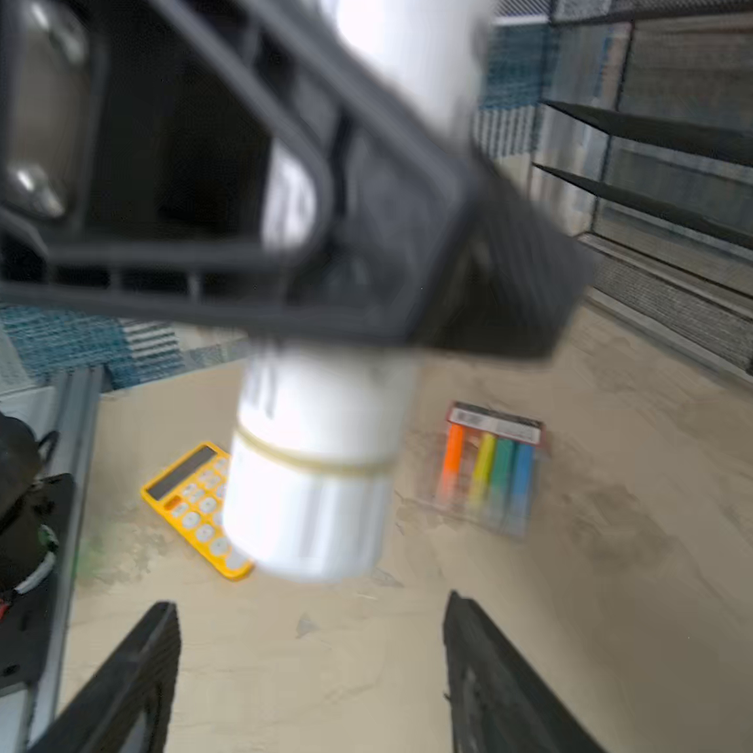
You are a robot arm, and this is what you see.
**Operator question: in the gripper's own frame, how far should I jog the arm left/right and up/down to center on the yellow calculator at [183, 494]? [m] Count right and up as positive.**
[-0.119, -0.191]

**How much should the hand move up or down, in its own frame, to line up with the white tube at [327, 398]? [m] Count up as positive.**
0.061

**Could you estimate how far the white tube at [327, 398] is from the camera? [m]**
0.053

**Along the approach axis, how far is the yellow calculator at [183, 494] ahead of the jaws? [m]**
0.266

